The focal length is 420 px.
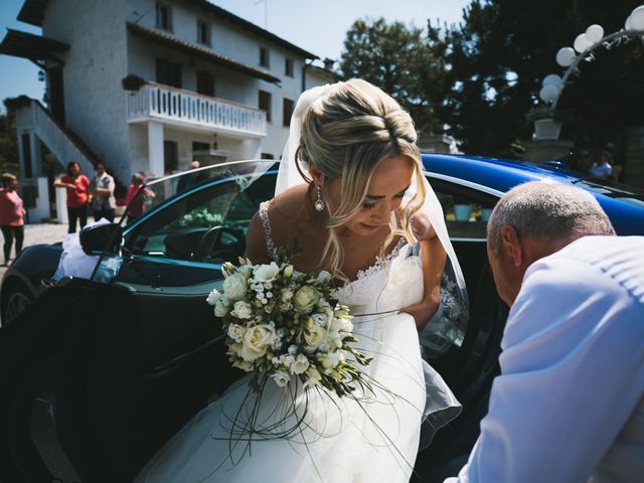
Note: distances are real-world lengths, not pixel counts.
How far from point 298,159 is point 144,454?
1.25 meters

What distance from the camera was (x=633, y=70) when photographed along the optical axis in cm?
1245

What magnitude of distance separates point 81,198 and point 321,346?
956 cm

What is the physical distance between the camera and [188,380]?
148 centimetres

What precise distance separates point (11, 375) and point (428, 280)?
5.01 ft

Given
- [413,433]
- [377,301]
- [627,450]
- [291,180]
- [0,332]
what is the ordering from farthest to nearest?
[291,180]
[377,301]
[413,433]
[0,332]
[627,450]

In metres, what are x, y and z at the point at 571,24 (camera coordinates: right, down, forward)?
(7.47, -6.50, 12.73)

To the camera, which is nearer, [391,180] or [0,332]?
[0,332]

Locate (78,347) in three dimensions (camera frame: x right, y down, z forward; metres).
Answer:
(-0.70, 0.30, 1.22)

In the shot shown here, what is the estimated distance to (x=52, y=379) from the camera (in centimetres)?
121

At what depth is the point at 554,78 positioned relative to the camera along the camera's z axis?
10.2m

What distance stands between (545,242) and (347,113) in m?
0.80

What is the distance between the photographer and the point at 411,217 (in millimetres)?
1805

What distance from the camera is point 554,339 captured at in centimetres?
72

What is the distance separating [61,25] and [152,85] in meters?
7.31

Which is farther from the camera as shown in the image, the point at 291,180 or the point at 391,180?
the point at 291,180

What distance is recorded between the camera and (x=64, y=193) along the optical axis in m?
13.1

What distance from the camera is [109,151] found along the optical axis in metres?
16.5

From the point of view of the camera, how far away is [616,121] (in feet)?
44.7

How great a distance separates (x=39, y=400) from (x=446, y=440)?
1.43m

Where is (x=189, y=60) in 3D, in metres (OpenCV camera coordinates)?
(-5.57, -7.61, 17.88)

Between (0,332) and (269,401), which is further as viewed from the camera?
(269,401)

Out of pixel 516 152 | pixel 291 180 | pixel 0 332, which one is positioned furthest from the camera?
pixel 516 152
